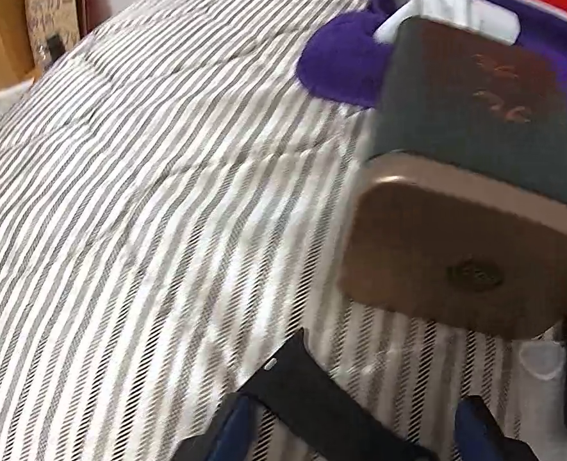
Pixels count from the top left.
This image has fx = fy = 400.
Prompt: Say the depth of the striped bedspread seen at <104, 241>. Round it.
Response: 16 centimeters.

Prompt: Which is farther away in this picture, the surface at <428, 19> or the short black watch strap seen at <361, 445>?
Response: The surface at <428, 19>.

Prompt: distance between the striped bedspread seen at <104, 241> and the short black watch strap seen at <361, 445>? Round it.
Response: 13 centimeters.

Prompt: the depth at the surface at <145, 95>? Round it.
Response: 23 centimeters.

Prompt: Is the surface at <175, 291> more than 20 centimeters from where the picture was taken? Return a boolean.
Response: False

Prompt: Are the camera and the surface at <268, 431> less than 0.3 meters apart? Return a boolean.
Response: True

